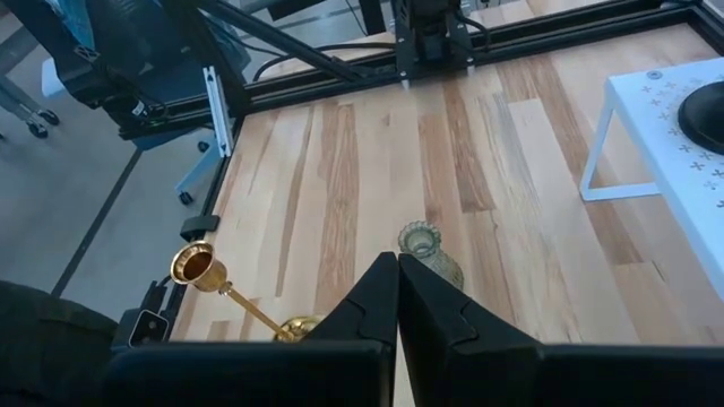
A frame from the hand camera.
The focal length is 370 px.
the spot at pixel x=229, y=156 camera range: 63 centimetres
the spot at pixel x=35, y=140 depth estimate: 274 centimetres
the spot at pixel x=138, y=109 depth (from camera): 73 centimetres
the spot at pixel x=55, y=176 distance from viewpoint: 235 centimetres
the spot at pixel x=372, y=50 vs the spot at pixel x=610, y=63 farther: the spot at pixel x=372, y=50
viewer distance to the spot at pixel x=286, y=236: 49 centimetres
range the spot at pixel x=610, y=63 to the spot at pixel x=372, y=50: 39 centimetres
